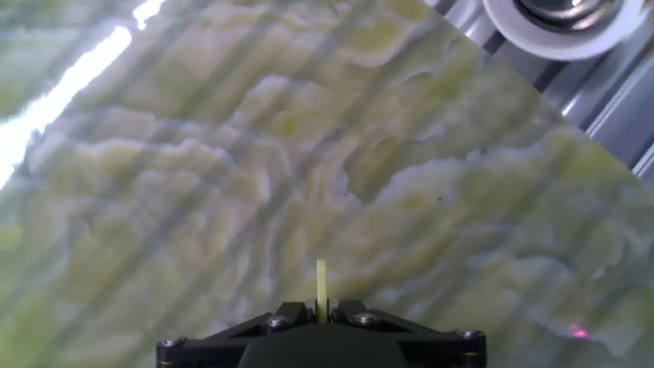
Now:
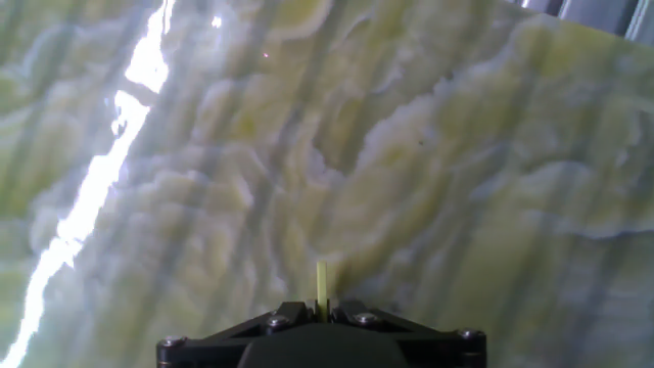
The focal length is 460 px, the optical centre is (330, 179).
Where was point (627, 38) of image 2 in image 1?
[635, 173]
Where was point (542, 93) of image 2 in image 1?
[554, 194]
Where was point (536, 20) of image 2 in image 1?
[569, 131]
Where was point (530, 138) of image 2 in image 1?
[532, 229]
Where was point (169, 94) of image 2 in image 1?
[224, 70]
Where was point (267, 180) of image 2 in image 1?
[289, 183]
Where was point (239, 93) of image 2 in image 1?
[291, 94]
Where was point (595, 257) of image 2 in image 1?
[551, 349]
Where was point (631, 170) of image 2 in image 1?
[603, 284]
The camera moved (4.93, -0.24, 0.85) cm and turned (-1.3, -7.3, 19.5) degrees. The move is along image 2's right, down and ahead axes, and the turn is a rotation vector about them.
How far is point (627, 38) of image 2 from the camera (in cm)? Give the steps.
Same point in image 1: (635, 173)
Lens distortion: small
With the camera's turn undone = (635, 173) rotated by (1.3, 7.3, -19.5) degrees = (704, 39)
Disparity in x = 704 - 627 = 77 px
Pixels from centre = 704 - 330 = 374 px
Depth = (focal length · move right - pixels from centre · move ahead) / disparity = (460 · 4.93 - 374 · 0.85) / 77 = (2267.8 - 317.9) / 77 = 1949.9 / 77 = 25.3 cm
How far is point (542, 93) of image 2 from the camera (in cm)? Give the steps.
Same point in image 1: (554, 194)
Lens distortion: small
With the camera's turn undone = (554, 194) rotated by (1.3, 7.3, -19.5) degrees = (621, 93)
Disparity in x = 621 - 542 = 79 px
Pixels from centre = 621 - 330 = 291 px
Depth = (focal length · move right - pixels from centre · move ahead) / disparity = (460 · 4.93 - 291 · 0.85) / 79 = (2267.8 - 247.35) / 79 = 2020.45 / 79 = 25.6 cm
